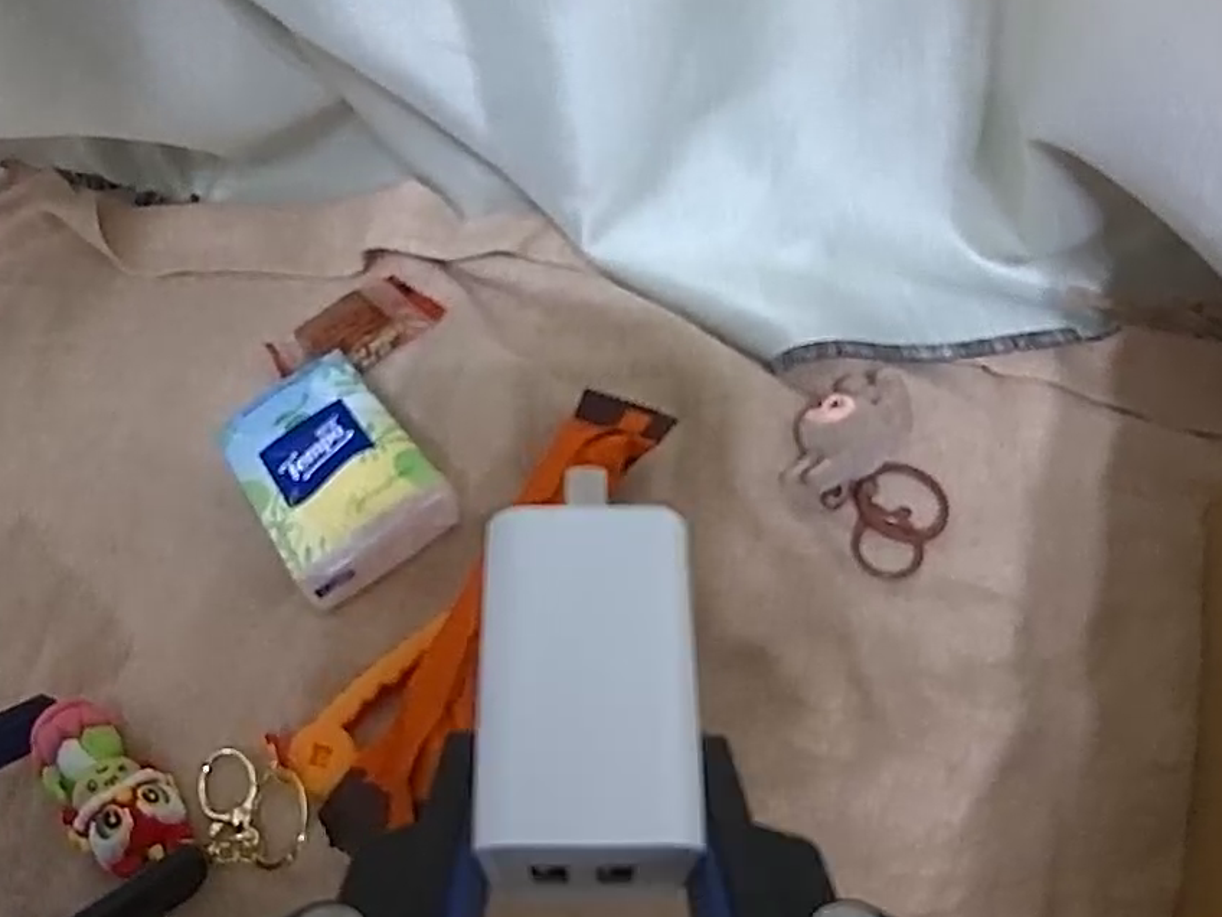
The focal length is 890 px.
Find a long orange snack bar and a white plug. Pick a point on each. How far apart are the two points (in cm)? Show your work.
Long orange snack bar: at (369, 785), depth ≈ 22.8 cm
White plug: at (585, 798), depth ≈ 9.6 cm
Gap in the image plane ≈ 6.8 cm
Depth gap = 22.8 - 9.6 = 13.2 cm
Distance = √(gap in the image plane² + depth gap²) = √(6.8² + 13.2²) = 14.8 cm
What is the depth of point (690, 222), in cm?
30.5
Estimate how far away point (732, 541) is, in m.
0.26
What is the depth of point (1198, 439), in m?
0.25
